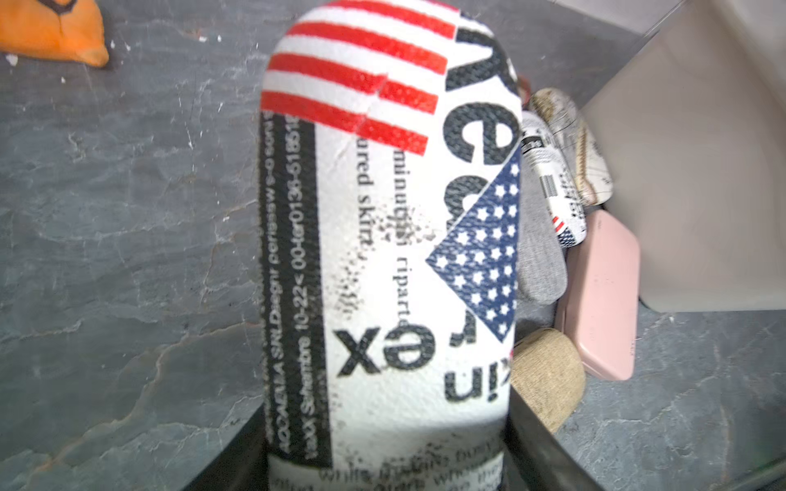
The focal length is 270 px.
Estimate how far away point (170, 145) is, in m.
0.222
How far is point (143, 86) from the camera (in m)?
0.230
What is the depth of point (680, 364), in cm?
31.7
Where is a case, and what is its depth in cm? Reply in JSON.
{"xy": [391, 254], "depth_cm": 5.5}
